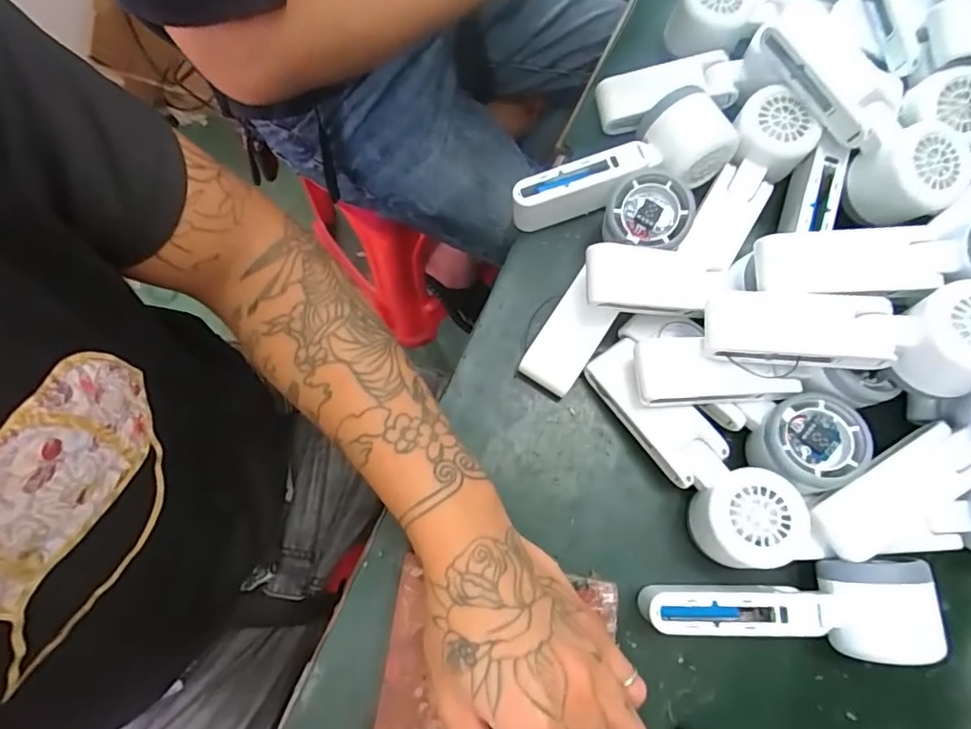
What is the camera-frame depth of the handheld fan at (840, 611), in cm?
33.8
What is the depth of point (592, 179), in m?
0.39
